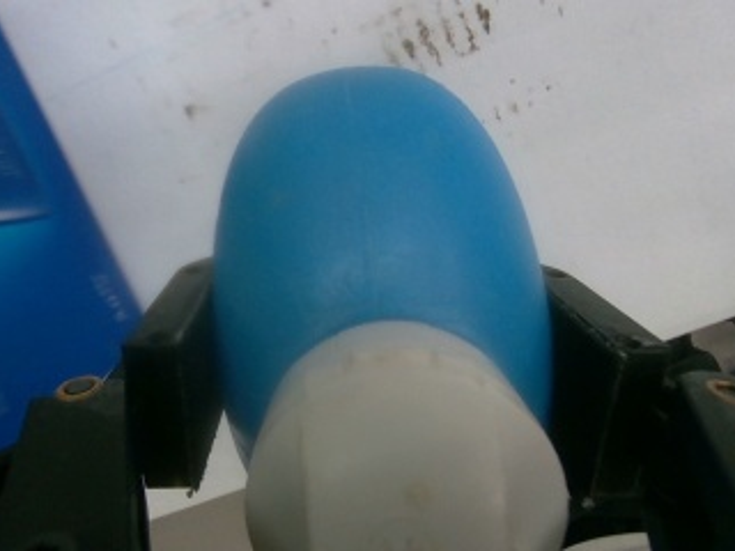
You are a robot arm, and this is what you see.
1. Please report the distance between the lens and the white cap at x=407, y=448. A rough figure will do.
5 centimetres.
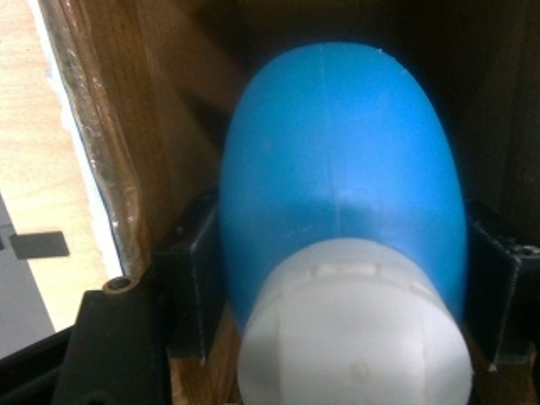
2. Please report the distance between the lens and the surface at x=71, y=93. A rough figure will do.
7 centimetres.
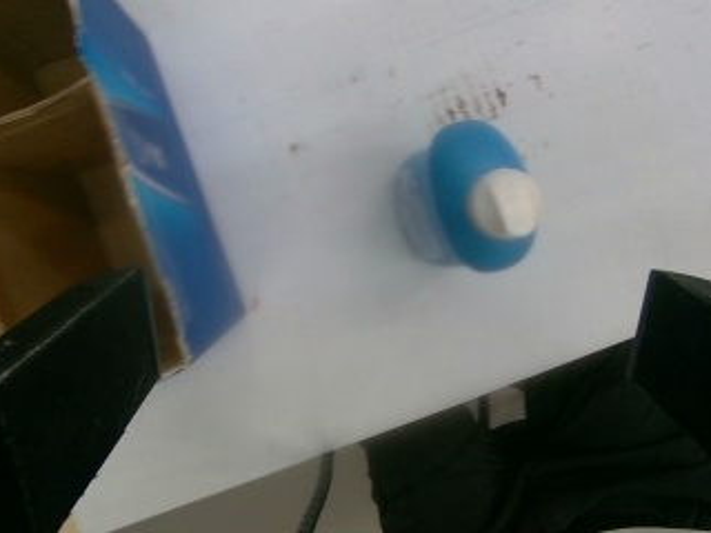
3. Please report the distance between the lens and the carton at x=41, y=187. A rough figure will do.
33 centimetres.
